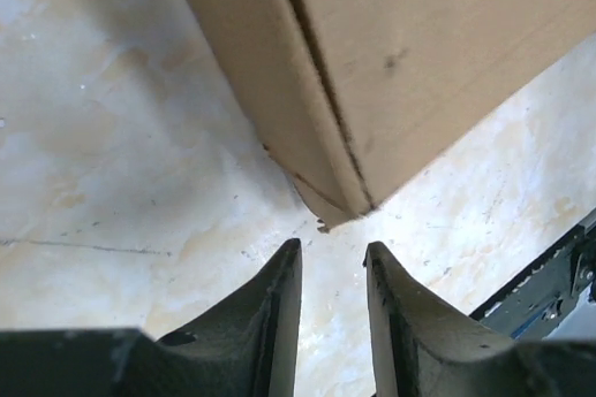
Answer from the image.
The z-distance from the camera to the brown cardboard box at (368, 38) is 0.11 meters.
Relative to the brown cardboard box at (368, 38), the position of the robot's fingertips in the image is lower.
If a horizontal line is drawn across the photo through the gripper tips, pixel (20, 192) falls above it.
